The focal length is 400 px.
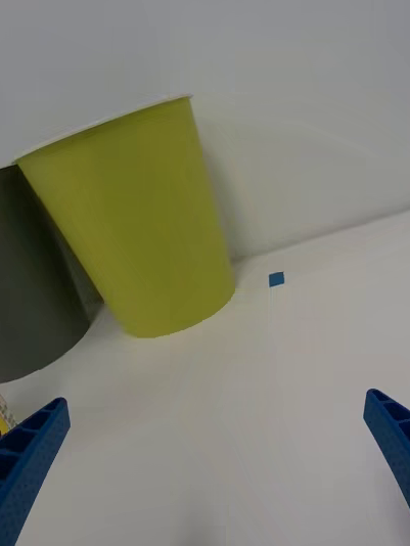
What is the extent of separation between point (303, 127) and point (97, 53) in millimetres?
274

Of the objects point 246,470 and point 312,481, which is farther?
point 246,470

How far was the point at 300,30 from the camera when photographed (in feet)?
1.583

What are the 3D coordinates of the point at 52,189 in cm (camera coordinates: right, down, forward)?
(-14.8, -8.1, 39.7)

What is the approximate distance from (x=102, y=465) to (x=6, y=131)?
465mm

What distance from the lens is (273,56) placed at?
0.496m

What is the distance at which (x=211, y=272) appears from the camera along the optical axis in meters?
0.457

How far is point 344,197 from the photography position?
0.562m

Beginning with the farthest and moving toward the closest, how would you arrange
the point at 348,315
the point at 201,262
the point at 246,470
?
1. the point at 201,262
2. the point at 348,315
3. the point at 246,470

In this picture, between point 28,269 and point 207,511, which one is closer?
point 207,511

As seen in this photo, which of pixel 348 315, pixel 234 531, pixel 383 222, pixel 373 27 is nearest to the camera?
pixel 234 531

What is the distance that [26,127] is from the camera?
550mm

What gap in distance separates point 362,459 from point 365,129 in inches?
17.18

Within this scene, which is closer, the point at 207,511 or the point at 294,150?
the point at 207,511

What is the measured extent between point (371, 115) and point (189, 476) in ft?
1.577

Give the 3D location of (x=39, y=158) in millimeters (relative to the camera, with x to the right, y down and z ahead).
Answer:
(-154, -106, 381)

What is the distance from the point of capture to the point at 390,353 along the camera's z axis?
30.0cm

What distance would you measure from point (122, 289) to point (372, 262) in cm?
28.1

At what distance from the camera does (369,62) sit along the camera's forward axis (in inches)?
19.36

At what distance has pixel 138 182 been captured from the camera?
1.276 ft

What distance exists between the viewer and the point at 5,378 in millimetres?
486

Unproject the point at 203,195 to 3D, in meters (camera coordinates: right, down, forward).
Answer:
(-0.001, -0.084, 0.441)

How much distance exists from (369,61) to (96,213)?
379mm
